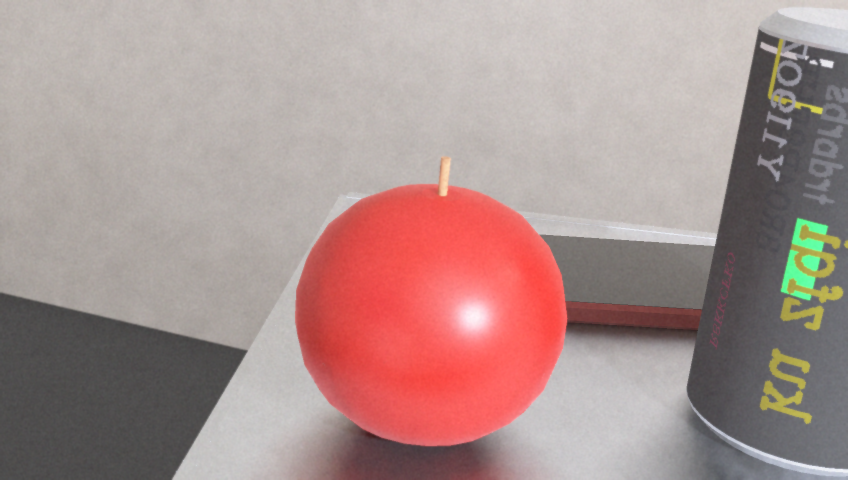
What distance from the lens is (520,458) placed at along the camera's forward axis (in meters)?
0.278

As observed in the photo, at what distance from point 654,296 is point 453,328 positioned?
153 mm

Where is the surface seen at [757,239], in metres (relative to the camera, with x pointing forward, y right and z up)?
(0.273, 0.090, 0.000)

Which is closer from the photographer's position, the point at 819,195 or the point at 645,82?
the point at 819,195

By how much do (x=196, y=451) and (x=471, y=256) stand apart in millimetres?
91

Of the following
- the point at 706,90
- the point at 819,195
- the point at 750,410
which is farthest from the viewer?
the point at 706,90

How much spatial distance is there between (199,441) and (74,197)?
10.062ft

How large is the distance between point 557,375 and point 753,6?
2256 mm

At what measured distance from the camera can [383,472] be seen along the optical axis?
266 mm

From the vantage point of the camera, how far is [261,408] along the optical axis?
0.955 ft

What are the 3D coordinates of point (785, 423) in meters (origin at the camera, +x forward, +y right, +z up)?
(0.277, 0.100, -0.051)

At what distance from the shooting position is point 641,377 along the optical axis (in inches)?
13.00

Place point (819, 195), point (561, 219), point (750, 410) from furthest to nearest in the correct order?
point (561, 219) → point (750, 410) → point (819, 195)

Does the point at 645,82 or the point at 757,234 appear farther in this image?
the point at 645,82

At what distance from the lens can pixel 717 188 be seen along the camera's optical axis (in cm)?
253.2

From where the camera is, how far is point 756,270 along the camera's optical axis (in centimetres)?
27.4

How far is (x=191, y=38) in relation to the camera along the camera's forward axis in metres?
2.855

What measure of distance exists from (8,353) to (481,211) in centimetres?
301.0

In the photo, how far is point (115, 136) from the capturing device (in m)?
3.036

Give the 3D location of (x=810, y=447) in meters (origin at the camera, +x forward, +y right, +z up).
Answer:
(0.277, 0.106, -0.057)

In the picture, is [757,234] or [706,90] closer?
[757,234]

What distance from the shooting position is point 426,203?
0.262 meters

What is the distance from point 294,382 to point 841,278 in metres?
0.159
